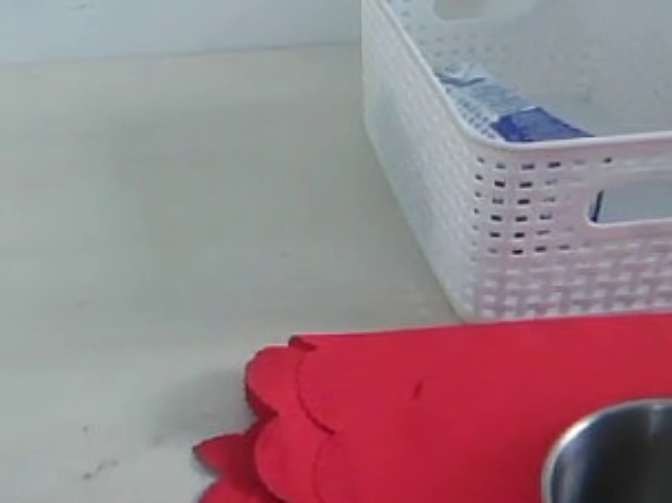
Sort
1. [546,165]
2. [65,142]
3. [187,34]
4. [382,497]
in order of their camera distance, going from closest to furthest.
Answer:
1. [382,497]
2. [546,165]
3. [65,142]
4. [187,34]

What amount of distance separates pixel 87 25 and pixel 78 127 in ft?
0.30

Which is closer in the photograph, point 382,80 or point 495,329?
point 495,329

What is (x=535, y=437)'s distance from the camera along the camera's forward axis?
385 mm

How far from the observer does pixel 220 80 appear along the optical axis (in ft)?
2.09

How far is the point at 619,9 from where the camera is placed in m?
0.58

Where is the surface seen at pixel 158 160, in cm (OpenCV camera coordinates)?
(-9.1, -4.7, 55.7)

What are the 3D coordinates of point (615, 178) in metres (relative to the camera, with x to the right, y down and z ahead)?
(0.098, -0.026, 0.403)

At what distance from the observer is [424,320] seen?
0.45 m

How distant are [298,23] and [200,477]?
37.1 centimetres

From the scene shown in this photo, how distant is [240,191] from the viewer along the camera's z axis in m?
0.53

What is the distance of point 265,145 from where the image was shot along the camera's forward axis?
1.875 ft

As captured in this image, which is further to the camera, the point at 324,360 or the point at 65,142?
the point at 65,142

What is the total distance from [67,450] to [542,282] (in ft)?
0.63

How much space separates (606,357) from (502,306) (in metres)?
0.04

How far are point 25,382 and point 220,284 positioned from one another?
0.10 metres

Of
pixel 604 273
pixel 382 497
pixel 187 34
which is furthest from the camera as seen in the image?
pixel 187 34

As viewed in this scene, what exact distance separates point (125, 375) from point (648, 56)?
12.09 inches

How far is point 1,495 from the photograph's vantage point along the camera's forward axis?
1.187 feet

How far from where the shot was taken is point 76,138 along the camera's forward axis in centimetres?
57.6

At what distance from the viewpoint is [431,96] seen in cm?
44.3

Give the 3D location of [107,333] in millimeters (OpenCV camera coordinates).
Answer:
(-93, 33, 437)

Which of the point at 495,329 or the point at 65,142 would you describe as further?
the point at 65,142
